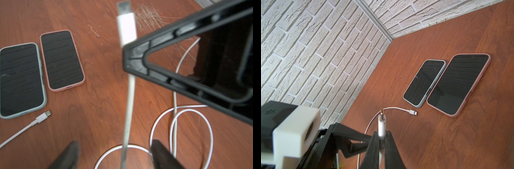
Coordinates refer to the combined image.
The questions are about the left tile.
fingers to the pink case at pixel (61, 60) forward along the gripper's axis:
17cm
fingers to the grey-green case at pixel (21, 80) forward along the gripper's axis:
13cm
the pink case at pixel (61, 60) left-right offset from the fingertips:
left 12cm
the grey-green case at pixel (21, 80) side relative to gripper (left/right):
left
